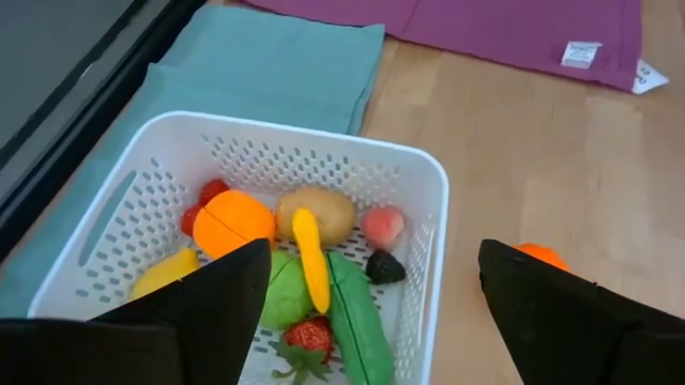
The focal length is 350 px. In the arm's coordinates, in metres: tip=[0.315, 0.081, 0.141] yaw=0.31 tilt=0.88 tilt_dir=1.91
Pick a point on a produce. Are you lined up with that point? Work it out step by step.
Produce: at (368, 310)
Where the gripper would land, going straight down: (371, 324)
Error right in the image: about -0.001 m
Error up in the image: about 0.009 m
Image right, in the arm's axes = (cos(yaw), sin(yaw)) = (cos(0.31), sin(0.31)) = (0.952, 0.305)
Image up, in the arm's axes = (-sin(yaw), cos(yaw)) = (-0.305, 0.952)
Move = error right * image right + error up * image up = -0.001 * (0.952, 0.305) + 0.009 * (-0.305, 0.952) = (-0.004, 0.008) m
New position = tip + move = (0.315, 0.081) + (-0.004, 0.008) = (0.311, 0.089) m
Distance to move = sqrt((-0.004)^2 + 0.008^2) = 0.009 m
Lined up (within 0.02 m)? 0.009 < 0.02, so yes
